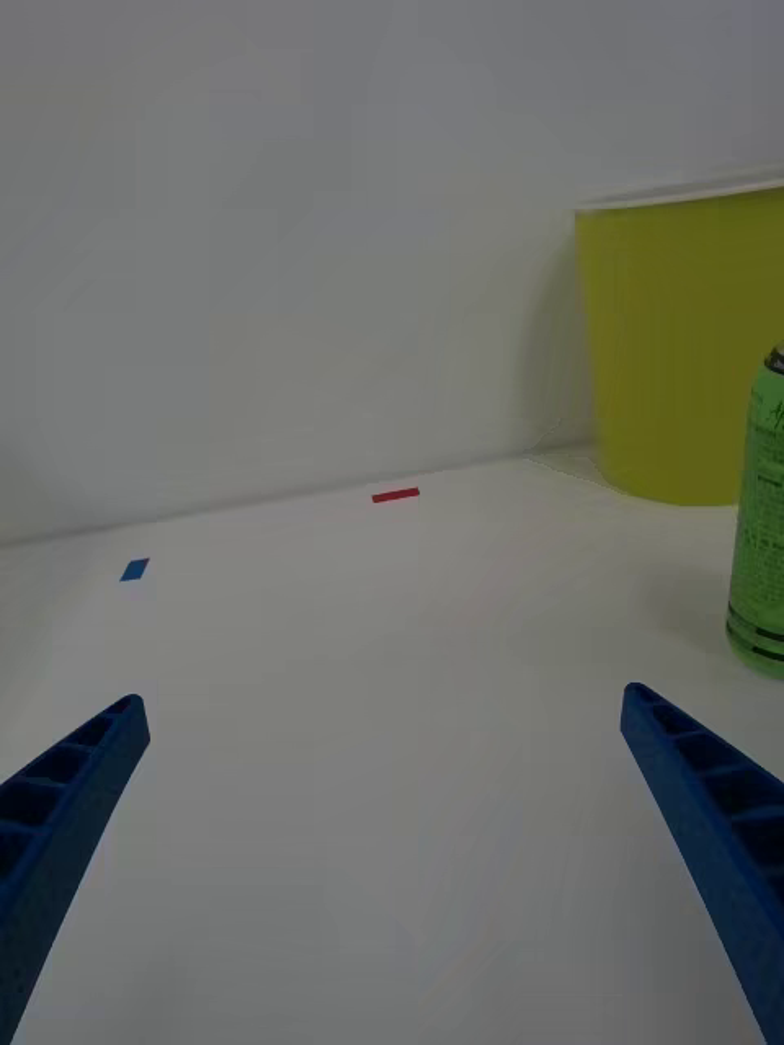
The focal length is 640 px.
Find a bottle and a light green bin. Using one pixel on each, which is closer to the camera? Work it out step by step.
Bottle: pixel (757, 520), depth ≈ 31.1 cm
Light green bin: pixel (688, 361), depth ≈ 45.4 cm
Depths: 31.1 < 45.4
Closer: bottle
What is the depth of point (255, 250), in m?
0.545
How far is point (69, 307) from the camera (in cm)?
55.5
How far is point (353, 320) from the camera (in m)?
0.579
